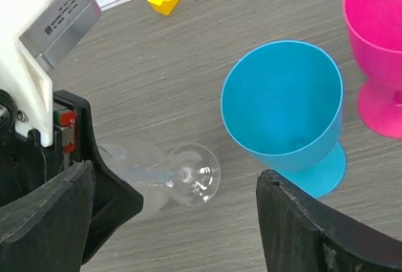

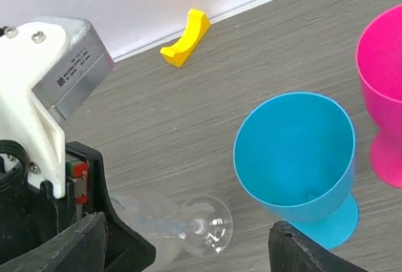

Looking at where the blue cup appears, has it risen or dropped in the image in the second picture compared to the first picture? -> dropped
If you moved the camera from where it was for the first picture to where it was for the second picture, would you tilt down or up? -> up
